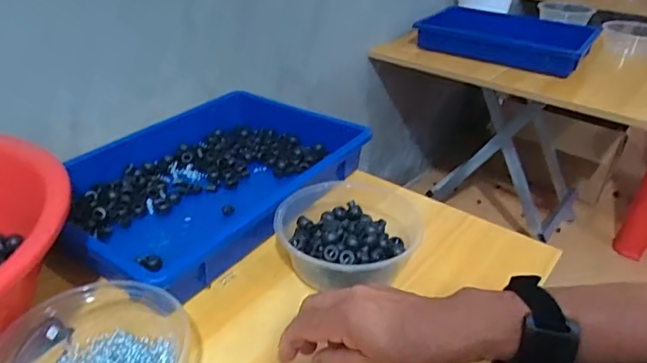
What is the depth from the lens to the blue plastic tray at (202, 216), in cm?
62.4
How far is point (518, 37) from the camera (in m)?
1.155
